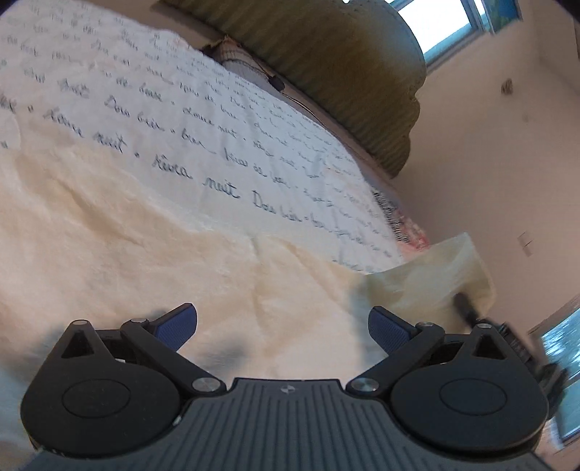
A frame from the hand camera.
the spot at (x=513, y=174) camera range ... 147 cm
the spot at (x=162, y=65) camera range ... 33 cm
the spot at (x=409, y=180) camera range ... 212 cm
the spot at (x=422, y=177) camera range ... 203 cm
the spot at (x=463, y=84) camera range ... 144 cm
the spot at (x=246, y=46) camera range ... 106 cm
sensor-to-spot at (x=302, y=108) distance ... 110 cm
